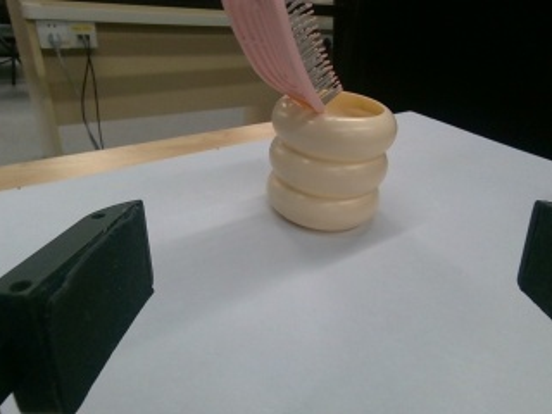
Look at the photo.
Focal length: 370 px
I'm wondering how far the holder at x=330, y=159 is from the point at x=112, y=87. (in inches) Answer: 55.2 in
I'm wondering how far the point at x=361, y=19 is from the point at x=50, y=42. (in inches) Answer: 44.0 in
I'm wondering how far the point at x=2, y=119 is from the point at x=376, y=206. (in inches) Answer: 105.1 in
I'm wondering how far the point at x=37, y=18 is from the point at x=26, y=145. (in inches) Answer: 39.7 in
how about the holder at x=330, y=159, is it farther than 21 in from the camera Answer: no
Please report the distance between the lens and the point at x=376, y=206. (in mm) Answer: 327 mm
